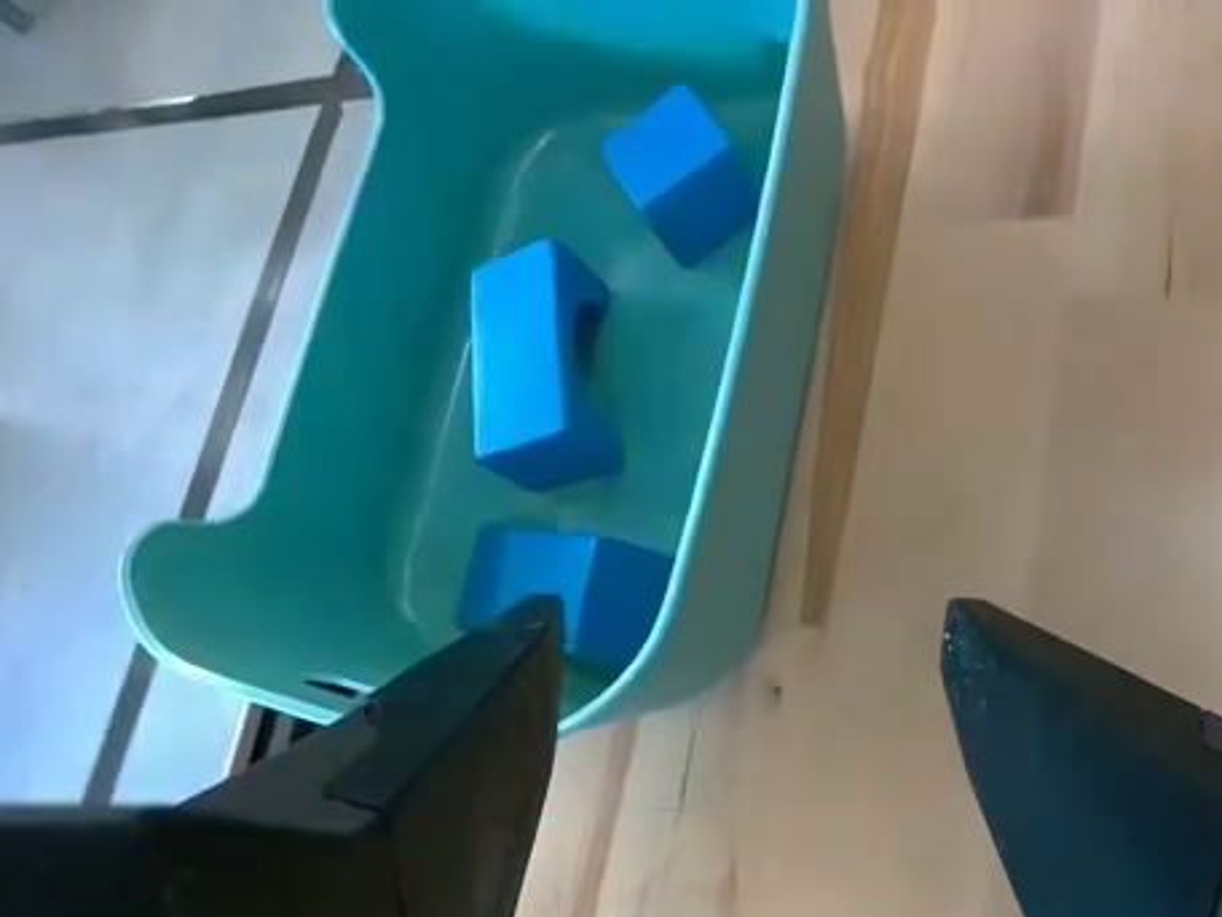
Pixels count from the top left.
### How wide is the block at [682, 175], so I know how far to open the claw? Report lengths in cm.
2.8 cm, roughly.

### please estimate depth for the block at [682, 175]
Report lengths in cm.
Somewhere near 22.1 cm.

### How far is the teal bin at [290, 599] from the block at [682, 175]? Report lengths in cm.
About 14.9 cm.

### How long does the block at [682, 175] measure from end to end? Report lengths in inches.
Approximately 1.6 in.

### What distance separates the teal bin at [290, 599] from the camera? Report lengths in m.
Looks like 0.225 m.

